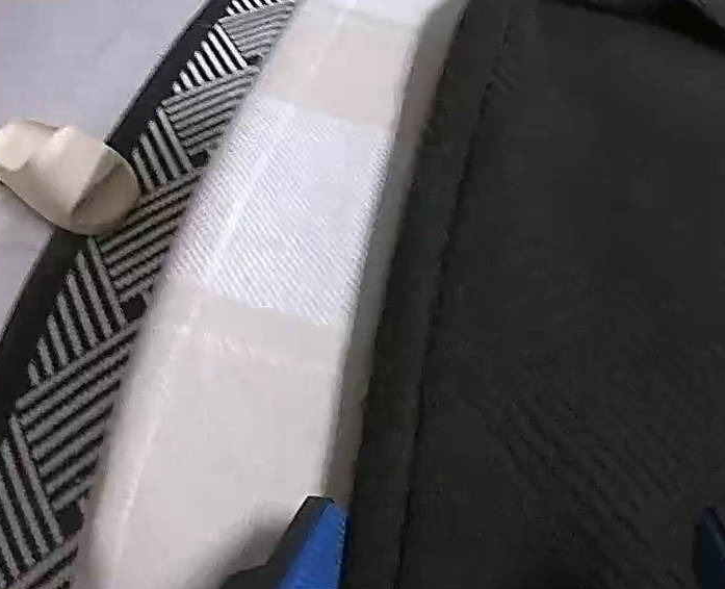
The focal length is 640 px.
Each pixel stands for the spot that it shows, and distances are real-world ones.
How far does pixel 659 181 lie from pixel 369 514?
0.156 metres

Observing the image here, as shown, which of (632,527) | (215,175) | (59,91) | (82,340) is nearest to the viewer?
(632,527)

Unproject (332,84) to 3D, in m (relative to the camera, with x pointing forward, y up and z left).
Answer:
(0.221, 0.074, 0.013)

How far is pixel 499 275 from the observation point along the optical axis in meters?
0.173

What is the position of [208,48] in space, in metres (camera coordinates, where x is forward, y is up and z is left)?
(1.045, 0.424, 0.286)

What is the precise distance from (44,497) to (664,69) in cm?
61.4

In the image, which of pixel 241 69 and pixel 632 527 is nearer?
pixel 632 527

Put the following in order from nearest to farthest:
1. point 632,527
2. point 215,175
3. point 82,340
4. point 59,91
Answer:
point 632,527 → point 215,175 → point 82,340 → point 59,91

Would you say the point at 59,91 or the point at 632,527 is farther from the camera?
the point at 59,91

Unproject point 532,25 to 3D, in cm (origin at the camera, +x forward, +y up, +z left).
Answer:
(24.8, 11.5, -6.6)

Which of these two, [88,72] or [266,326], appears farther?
[88,72]

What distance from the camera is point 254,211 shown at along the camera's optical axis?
0.183m

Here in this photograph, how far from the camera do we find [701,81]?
259 mm

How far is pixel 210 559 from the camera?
0.417ft

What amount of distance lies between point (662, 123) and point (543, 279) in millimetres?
107

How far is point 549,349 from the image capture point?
0.532 ft

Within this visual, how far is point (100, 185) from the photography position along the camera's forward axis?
75.7 cm

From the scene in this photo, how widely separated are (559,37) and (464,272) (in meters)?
0.145

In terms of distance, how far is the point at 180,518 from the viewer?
131 millimetres

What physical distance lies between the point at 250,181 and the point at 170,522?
0.332 ft

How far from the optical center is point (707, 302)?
17.8 centimetres

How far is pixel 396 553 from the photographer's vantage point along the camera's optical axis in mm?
124

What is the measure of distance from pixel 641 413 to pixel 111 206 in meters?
0.738
